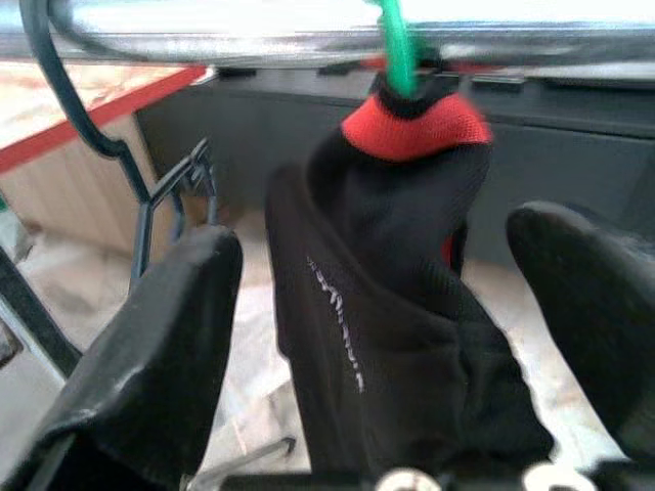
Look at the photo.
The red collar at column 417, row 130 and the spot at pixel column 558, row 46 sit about 0.04m from each other.
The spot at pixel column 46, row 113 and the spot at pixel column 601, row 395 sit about 0.47m from each other.
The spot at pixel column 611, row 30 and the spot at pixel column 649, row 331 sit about 0.07m from each other.
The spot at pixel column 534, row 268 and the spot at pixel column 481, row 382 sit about 0.03m from each other.
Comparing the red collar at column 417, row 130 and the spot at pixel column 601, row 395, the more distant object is the red collar at column 417, row 130.
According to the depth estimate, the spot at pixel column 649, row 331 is 0.06m from the camera.
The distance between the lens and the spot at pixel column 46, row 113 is 0.39m.
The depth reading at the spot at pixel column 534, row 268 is 0.09m.
